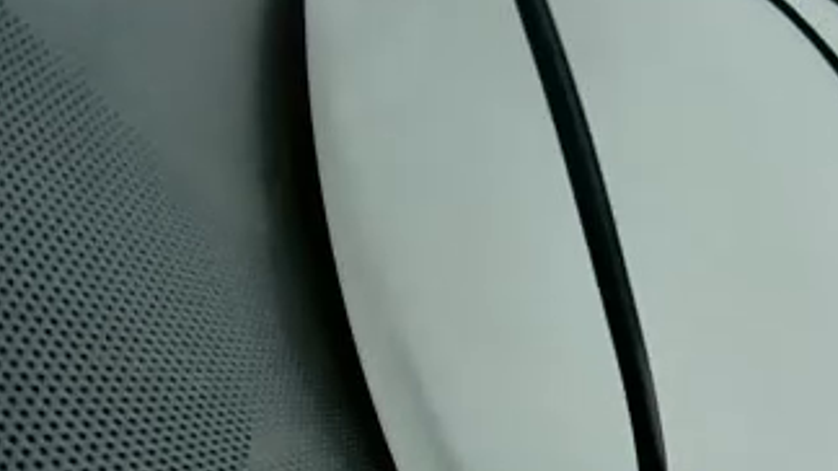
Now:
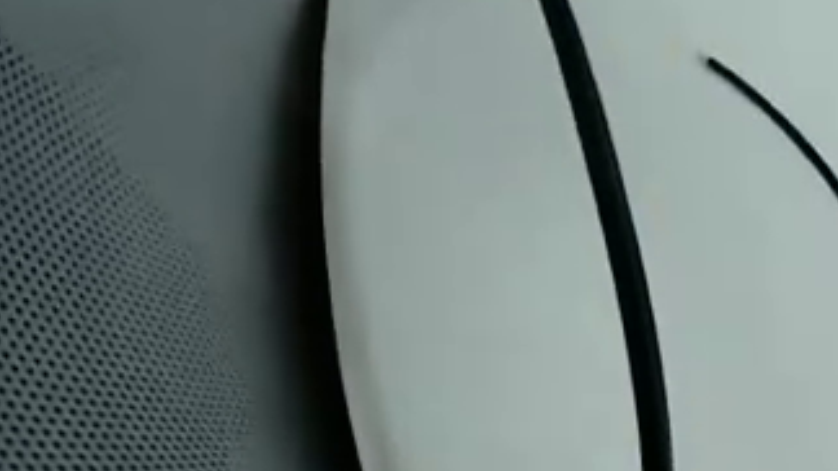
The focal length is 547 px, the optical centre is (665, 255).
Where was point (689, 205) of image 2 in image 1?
[668, 57]
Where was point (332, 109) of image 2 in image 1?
[312, 5]
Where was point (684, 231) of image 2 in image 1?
[664, 81]
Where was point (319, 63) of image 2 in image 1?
out of view
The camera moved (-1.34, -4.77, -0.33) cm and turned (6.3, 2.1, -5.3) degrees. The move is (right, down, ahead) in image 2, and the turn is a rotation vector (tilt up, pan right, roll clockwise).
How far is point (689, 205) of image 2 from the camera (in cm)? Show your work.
In image 1: (668, 57)
Lens distortion: too large to triangulate
Depth ≈ 29.2 cm
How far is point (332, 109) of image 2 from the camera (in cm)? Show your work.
In image 1: (312, 5)
Lens distortion: too large to triangulate
Depth ≈ 22.0 cm
